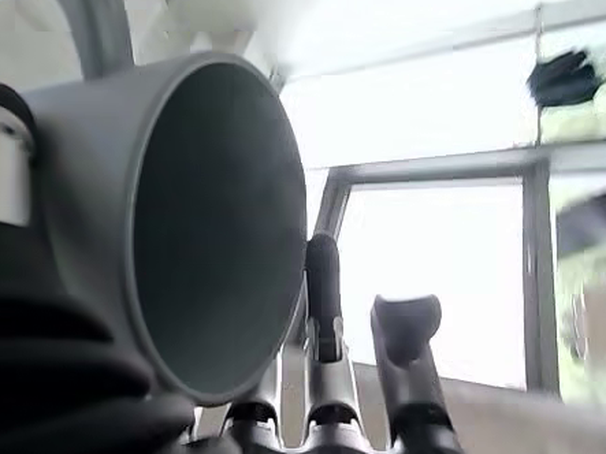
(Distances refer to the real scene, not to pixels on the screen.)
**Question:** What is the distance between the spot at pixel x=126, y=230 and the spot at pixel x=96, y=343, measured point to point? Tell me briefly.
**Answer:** Around 0.9 in.

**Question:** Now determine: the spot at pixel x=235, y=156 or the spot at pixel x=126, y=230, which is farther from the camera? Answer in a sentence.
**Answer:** That would be the spot at pixel x=235, y=156.

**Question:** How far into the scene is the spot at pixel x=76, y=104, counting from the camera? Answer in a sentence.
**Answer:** That's 3.3 in.

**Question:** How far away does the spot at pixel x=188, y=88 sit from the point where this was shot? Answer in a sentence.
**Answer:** The spot at pixel x=188, y=88 sits about 4.3 in away.

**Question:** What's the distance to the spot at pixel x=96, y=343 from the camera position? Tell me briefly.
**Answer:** Close to 2.2 in.

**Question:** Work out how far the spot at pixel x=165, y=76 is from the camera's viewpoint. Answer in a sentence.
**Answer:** It's about 3.5 in away.

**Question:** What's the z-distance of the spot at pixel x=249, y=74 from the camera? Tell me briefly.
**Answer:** Roughly 4.6 in.

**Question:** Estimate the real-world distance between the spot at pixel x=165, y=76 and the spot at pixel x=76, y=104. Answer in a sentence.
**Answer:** The distance is about 0.8 in.

